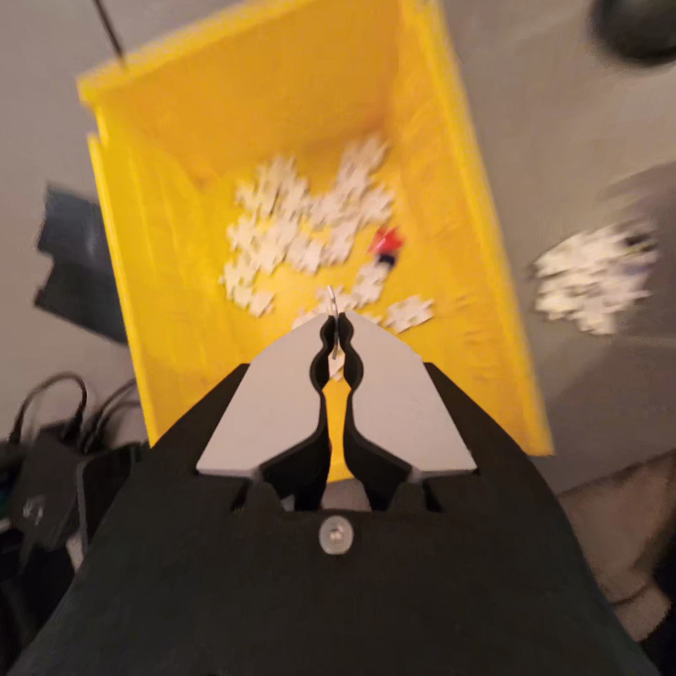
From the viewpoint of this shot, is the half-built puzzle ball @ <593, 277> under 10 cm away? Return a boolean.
false
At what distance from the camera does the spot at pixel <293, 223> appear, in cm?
Estimated at 26.2 cm.
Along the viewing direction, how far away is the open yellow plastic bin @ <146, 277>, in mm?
Approximately 192 mm.
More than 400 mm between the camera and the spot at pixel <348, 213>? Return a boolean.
false
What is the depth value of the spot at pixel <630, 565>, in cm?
About 24.4 cm.
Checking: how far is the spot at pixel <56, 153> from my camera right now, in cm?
Approximately 30.6 cm.
